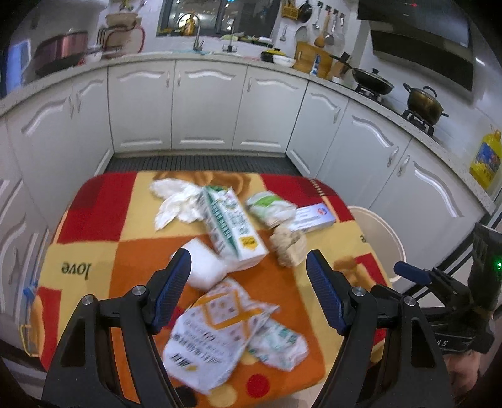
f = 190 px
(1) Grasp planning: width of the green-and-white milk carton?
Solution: 5.7cm
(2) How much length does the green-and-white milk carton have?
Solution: 12.3cm
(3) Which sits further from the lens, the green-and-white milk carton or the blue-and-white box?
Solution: The blue-and-white box
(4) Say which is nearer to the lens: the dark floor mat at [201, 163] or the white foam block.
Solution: The white foam block
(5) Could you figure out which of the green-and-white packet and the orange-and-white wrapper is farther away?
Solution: The green-and-white packet
